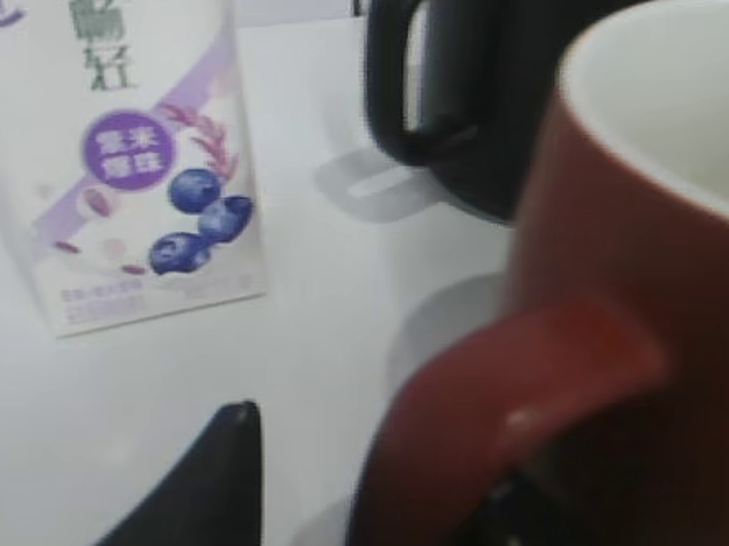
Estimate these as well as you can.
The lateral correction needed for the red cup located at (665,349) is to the right.
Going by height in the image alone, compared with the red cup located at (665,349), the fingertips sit lower.
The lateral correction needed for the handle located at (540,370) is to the right.
